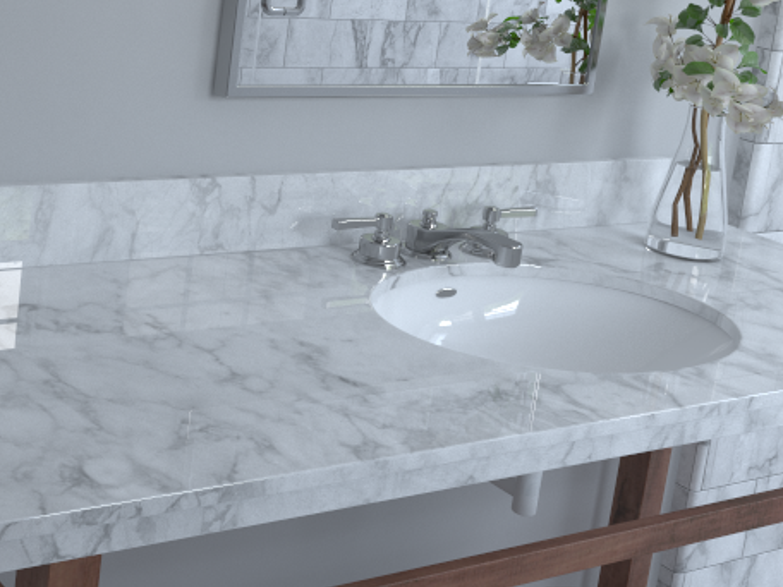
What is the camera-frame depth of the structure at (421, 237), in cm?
219.7
